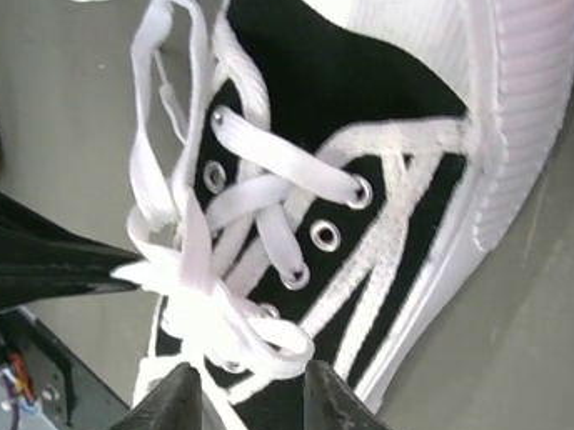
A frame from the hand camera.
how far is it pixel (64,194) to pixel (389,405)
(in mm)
About 223 millimeters, straight-line.
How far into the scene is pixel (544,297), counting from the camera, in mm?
It's about 198 millimeters away.
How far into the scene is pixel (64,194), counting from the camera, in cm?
Looks like 37.5 centimeters.
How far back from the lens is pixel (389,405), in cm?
I'd say 26.1 centimeters.
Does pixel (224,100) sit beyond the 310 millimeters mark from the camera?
No
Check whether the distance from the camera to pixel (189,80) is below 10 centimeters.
No
